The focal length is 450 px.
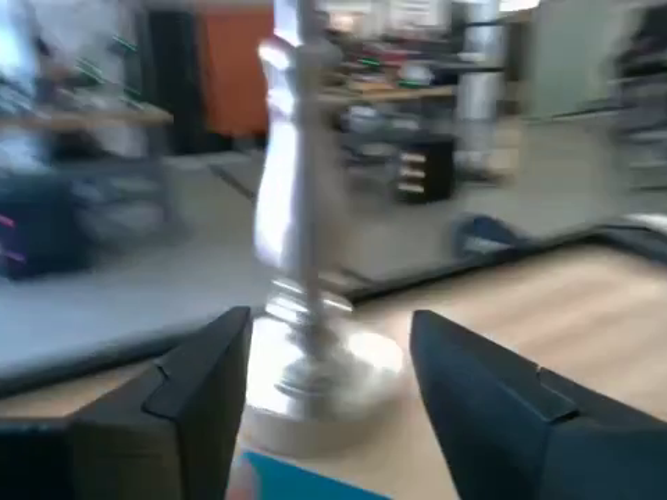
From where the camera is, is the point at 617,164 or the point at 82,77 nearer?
the point at 82,77

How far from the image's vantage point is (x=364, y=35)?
11.413 feet

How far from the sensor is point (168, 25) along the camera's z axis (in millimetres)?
3193

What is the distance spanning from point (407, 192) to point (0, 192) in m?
2.773

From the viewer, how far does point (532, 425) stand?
65mm

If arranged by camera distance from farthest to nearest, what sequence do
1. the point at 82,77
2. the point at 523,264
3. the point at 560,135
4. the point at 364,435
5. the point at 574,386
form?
the point at 560,135 → the point at 82,77 → the point at 523,264 → the point at 364,435 → the point at 574,386

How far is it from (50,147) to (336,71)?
3.020 metres

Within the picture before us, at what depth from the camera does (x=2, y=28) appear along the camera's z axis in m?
2.677

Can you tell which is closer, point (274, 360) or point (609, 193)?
point (274, 360)

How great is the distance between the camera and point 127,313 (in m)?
2.060

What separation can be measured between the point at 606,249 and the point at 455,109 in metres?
3.746

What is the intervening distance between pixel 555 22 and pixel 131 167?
15.098ft

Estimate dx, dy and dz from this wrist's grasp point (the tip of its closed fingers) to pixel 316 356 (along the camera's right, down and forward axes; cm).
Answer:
(-1.4, 5.4, 20.3)

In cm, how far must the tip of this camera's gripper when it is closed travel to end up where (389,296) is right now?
38.9

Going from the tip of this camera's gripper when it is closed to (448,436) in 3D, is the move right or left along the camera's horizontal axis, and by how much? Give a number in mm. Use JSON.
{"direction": "right", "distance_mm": 21}

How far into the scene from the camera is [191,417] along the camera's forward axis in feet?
0.196

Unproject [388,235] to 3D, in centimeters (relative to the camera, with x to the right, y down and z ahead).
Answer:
(36.8, -10.0, 312.5)

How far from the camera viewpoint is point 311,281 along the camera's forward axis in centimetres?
29.5

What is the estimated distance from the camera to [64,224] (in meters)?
2.393

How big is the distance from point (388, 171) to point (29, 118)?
2624mm

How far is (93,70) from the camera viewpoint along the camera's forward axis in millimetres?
2955

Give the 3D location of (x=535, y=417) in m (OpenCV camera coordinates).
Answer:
(0.028, 0.023, 0.064)

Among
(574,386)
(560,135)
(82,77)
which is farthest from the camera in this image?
(560,135)

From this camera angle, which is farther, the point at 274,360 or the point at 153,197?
the point at 153,197

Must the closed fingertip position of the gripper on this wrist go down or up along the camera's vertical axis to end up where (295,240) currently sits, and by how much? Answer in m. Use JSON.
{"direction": "up", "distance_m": 0.025}

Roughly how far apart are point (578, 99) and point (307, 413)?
595.4cm

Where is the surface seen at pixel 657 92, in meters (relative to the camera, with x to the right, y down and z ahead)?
(2.893, -1.412, 4.234)
